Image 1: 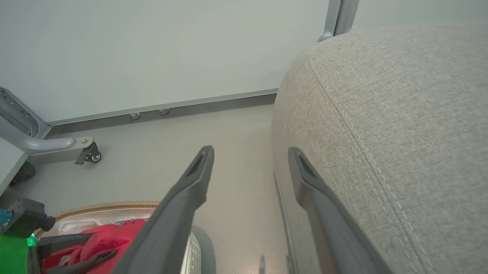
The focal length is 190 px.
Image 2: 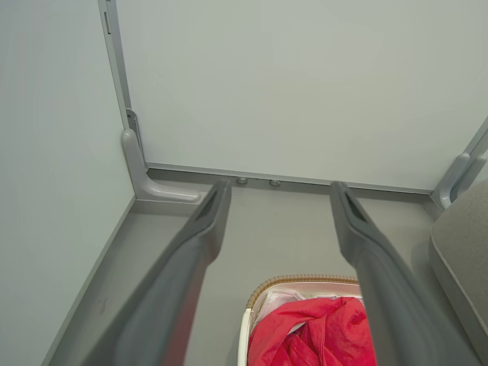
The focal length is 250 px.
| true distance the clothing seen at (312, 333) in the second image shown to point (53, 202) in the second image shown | 40.7 cm |
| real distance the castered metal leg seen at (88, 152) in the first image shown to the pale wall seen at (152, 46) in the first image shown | 36.9 cm |
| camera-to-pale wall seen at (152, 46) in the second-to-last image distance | 47.5 cm |
